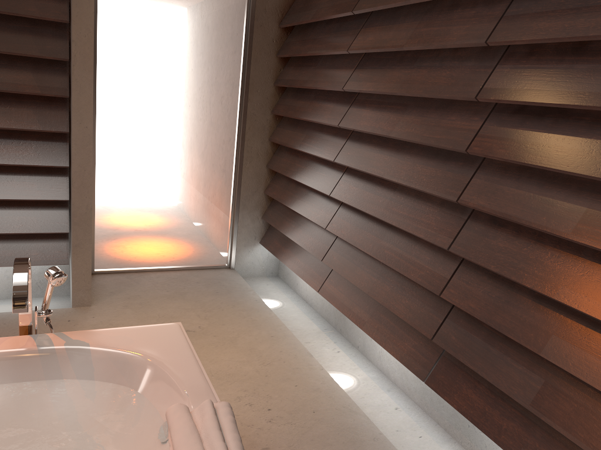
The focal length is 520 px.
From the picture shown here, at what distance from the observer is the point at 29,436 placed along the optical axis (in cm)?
125

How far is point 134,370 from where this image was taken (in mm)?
1503

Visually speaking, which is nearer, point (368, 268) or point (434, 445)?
point (434, 445)

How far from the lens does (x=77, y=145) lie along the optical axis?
270 centimetres

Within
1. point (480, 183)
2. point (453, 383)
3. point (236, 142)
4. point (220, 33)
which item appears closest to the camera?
point (480, 183)

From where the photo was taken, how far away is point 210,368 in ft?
8.01

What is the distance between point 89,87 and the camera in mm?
2654

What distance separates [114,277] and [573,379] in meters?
2.75

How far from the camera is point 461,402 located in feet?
6.40

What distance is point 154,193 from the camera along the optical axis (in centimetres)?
346

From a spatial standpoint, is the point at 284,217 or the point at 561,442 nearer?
the point at 561,442

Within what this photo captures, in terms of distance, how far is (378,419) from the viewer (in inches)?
90.8

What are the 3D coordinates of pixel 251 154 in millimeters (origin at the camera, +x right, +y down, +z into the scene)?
(-343, -495, 3642)

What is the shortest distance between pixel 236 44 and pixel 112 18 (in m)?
0.77

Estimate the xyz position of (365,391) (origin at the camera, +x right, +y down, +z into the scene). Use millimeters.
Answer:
(314, 806, 2520)

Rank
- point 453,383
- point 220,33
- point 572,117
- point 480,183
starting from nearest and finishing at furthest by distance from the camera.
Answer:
point 572,117 → point 480,183 → point 453,383 → point 220,33

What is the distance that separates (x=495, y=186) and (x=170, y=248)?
2.40 m

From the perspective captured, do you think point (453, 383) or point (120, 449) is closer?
point (120, 449)

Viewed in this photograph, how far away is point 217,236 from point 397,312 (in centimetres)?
179

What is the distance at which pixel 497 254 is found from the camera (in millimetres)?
1804

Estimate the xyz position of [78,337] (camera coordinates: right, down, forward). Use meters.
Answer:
(-0.67, 0.34, 1.57)

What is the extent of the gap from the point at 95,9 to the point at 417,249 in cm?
232

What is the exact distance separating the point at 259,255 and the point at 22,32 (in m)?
2.05
